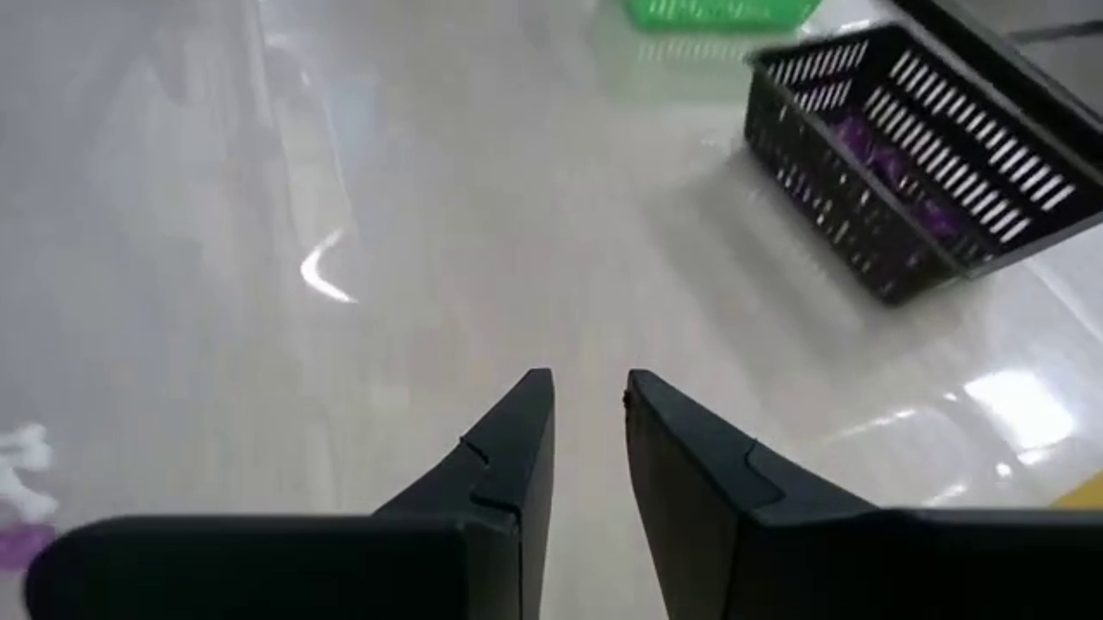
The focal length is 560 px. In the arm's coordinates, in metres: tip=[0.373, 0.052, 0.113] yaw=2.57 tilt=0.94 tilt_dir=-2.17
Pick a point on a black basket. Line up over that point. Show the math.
Black basket: pixel (986, 166)
Spot straight below the gripper: (565, 529)
Gap right in the picture ≈ 0.224 m
Gap up in the picture ≈ 0.177 m
Picture right, in the arm's axes = (cos(yaw), sin(yaw)) = (cos(2.57), sin(2.57)) = (-0.841, 0.541)
Picture up, in the arm's axes = (-sin(yaw), cos(yaw)) = (-0.541, -0.841)
Move = gap right × picture right + gap up × picture up = 0.224 × (-0.841, 0.541) + 0.177 × (-0.541, -0.841) = (-0.284, -0.028) m
Target = tip + move = (0.373, 0.052) + (-0.284, -0.028) = (0.089, 0.024) m
Length of the move = √((-0.284)² + (-0.028)²) = 0.285 m
Lined up to begin with (within 0.02 m)? 0.285 ≥ 0.02, so no
